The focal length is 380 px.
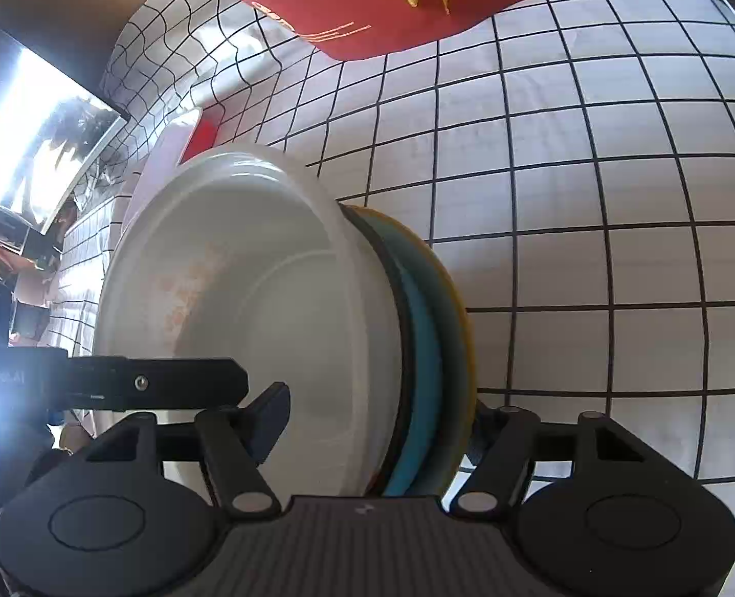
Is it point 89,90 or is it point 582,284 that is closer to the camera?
point 582,284

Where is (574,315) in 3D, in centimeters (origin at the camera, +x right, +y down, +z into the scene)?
(9.3, 0.8, 15.5)

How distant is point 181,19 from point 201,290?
1.449 feet

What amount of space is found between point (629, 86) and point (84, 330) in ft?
2.479

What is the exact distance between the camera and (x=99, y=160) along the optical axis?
598 mm

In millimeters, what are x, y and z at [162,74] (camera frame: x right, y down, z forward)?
(-291, -322, 424)

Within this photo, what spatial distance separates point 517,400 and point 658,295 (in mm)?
81

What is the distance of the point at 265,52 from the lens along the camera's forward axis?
34.6 cm

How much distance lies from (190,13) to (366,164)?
359 millimetres

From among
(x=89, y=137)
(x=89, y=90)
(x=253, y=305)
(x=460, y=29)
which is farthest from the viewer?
(x=89, y=137)

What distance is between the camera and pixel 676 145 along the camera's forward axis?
138mm

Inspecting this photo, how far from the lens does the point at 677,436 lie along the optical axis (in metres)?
0.112

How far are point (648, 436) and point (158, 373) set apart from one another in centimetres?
19.4

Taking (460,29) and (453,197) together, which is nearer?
(453,197)

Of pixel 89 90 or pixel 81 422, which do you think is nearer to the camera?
pixel 89 90

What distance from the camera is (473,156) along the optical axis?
0.206 meters

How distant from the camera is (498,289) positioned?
0.588 ft

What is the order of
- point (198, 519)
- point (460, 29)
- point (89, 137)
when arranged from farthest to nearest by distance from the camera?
1. point (89, 137)
2. point (460, 29)
3. point (198, 519)

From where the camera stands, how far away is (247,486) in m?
0.059

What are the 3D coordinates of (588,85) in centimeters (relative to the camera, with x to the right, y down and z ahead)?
(13.0, -12.5, 17.3)

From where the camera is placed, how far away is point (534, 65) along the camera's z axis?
19.6 cm

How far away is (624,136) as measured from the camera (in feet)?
0.512

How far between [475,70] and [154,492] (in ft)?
0.901
